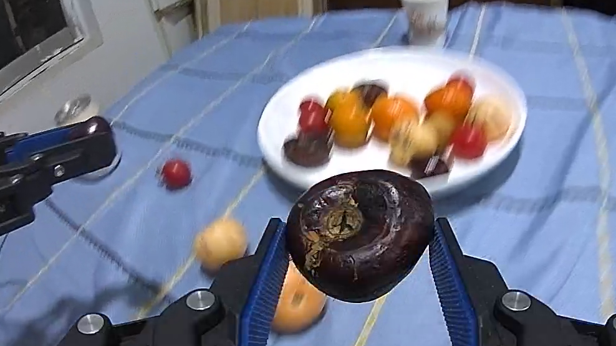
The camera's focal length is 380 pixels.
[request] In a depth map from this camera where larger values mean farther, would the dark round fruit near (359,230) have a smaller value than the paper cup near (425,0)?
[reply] Yes
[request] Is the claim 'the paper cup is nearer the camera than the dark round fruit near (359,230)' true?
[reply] No
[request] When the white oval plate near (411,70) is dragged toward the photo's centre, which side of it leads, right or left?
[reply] Left
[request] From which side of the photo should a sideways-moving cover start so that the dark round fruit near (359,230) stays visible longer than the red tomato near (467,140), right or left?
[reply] Right
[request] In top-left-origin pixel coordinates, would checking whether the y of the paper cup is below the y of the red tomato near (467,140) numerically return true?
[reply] Yes
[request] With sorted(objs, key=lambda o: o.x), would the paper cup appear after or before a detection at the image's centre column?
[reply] After
